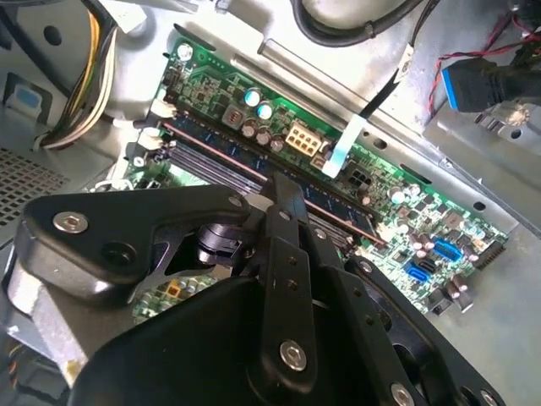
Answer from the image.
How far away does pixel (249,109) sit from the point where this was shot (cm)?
Estimated at 18.9 cm.
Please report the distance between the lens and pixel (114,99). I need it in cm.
Maybe 20.0 cm.
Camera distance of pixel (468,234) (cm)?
The camera is 22.3 cm from pixel (468,234).
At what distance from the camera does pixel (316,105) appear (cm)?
19.7 cm from the camera.
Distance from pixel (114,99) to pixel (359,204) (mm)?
Roughly 164 mm.
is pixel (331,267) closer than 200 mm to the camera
Yep
